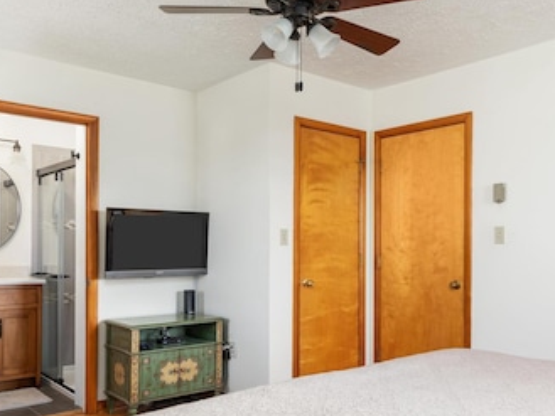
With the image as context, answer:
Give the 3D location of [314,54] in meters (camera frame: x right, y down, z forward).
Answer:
(0.25, -0.97, 3.63)

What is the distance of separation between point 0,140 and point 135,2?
2.76m

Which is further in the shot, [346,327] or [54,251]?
[54,251]

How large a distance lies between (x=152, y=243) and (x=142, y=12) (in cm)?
164

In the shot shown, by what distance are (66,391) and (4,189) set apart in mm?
1887

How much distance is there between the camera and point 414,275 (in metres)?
3.99

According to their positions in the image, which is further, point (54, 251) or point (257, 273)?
point (54, 251)

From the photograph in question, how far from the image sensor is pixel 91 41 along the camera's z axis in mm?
3537

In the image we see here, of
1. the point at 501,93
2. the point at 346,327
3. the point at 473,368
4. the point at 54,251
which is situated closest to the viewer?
the point at 473,368

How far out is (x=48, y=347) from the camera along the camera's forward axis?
16.2 ft

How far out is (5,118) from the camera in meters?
5.14

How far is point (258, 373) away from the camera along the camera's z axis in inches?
148

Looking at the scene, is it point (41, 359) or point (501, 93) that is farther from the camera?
point (41, 359)

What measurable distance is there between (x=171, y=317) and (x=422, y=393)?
2810 millimetres

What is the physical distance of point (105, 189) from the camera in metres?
4.11

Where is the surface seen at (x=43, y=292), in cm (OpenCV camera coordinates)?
(-193, 71, 477)

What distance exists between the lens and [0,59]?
3.75 metres

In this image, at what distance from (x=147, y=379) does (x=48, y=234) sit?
2.08m

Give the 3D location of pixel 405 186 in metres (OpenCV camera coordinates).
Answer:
(0.97, -0.16, 4.13)

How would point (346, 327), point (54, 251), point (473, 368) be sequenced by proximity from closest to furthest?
point (473, 368) → point (346, 327) → point (54, 251)

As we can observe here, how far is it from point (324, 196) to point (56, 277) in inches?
97.0

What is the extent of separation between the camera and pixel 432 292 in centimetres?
385

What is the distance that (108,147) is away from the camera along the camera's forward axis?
4149 mm
